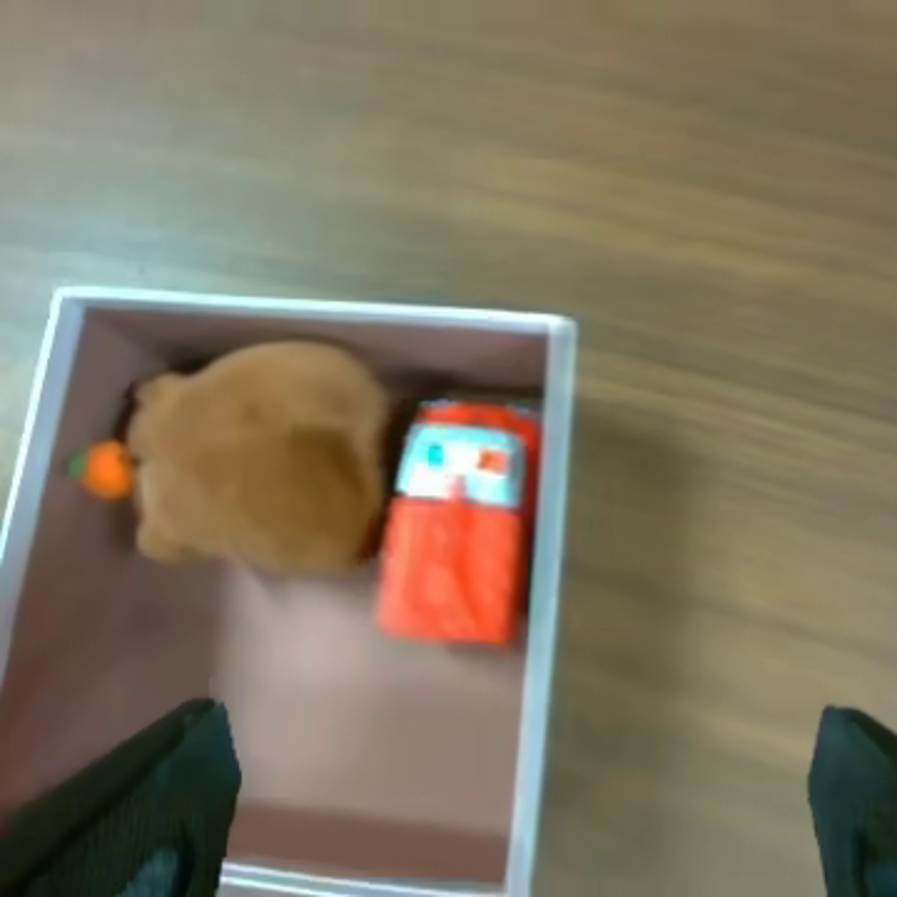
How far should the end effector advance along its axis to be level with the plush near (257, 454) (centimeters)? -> approximately 19.3 cm
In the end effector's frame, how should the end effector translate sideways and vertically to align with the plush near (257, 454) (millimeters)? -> 97 mm left, 53 mm down
